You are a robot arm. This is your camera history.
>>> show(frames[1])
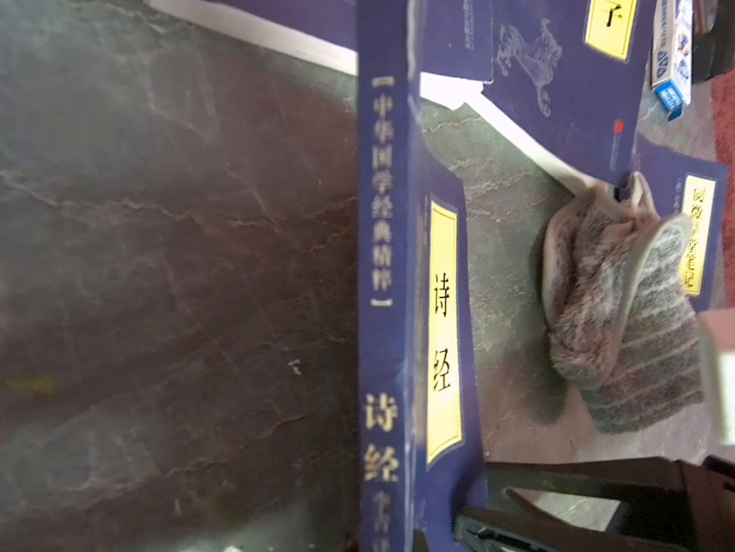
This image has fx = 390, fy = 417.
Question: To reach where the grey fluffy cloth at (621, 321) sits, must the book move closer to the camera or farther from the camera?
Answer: farther

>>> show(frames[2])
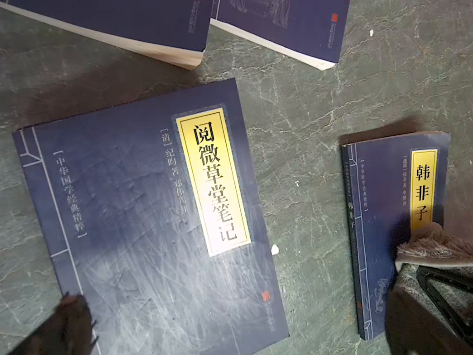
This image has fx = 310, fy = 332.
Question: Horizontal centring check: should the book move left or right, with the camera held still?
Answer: right

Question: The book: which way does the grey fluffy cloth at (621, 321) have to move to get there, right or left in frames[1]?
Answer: left

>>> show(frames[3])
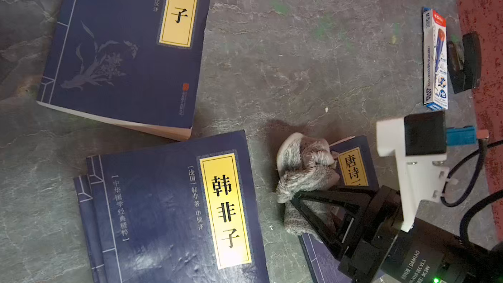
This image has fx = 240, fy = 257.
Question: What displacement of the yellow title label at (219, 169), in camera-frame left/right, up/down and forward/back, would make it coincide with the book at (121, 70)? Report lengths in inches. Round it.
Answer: 4 in left, 3 in up, 1 in forward

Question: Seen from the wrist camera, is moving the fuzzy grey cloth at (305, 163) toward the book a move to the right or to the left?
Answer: left

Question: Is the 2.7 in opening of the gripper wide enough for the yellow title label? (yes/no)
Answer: yes

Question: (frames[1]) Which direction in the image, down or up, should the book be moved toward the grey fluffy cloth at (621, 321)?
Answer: down

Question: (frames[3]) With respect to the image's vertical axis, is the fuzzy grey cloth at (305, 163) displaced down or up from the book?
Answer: down

